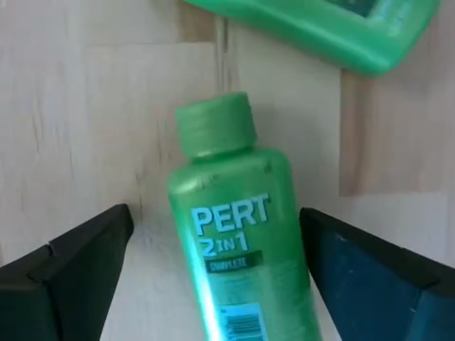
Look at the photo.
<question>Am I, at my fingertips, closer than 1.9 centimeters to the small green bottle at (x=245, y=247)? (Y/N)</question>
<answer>N</answer>
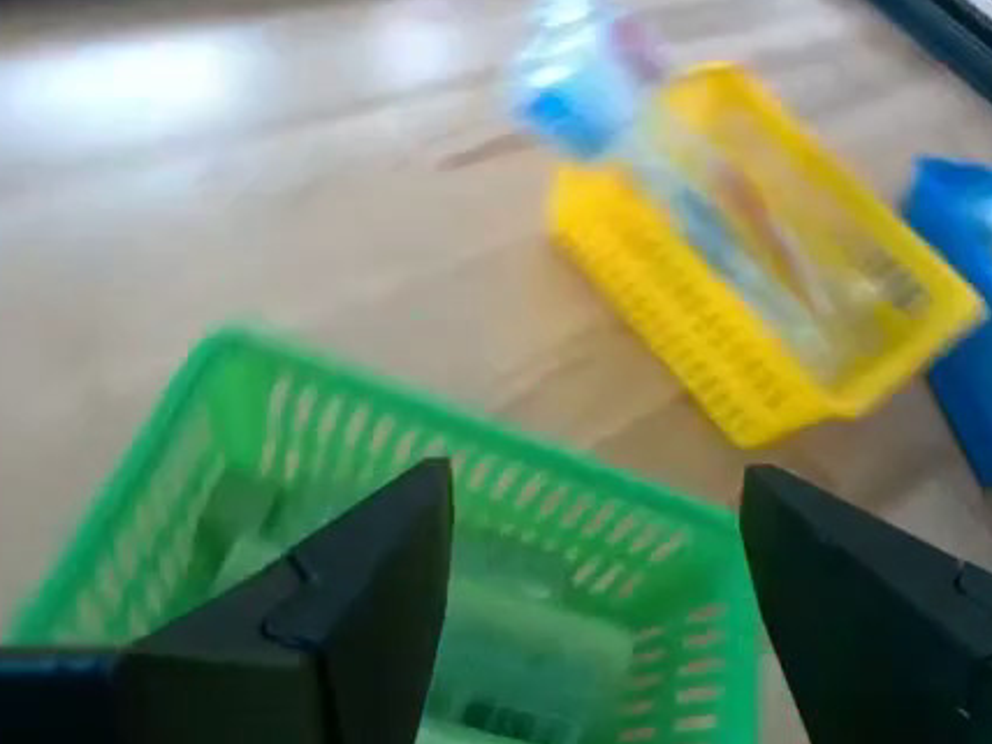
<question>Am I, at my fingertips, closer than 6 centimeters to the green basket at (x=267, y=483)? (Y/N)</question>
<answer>N</answer>
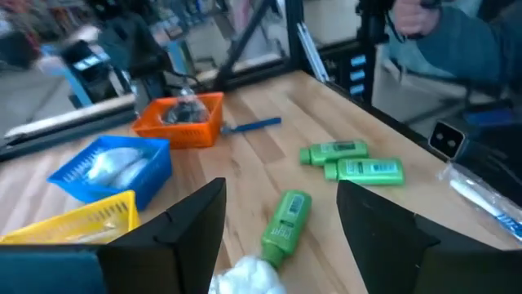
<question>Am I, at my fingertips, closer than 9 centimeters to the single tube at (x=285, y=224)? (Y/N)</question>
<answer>N</answer>
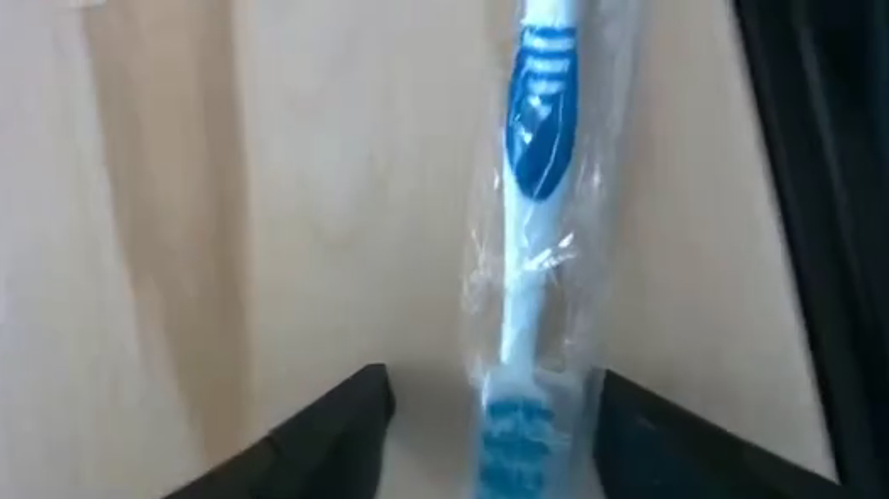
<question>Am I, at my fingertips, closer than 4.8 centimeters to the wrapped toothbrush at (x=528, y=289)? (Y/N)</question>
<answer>Y</answer>
